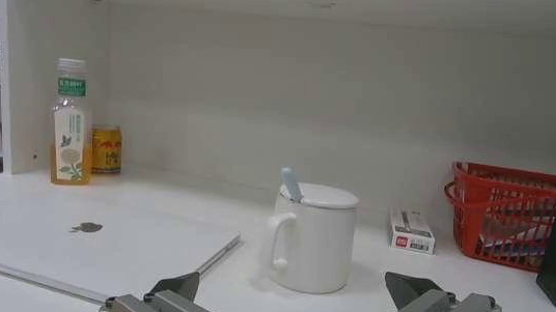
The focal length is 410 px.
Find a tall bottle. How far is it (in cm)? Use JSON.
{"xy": [71, 147], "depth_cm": 66.2}
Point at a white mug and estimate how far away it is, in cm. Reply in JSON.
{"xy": [308, 238], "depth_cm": 39.9}
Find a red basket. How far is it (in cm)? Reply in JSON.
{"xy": [504, 207], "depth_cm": 52.7}
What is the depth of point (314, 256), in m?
0.402
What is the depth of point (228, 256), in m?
0.473
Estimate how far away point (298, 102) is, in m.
0.764
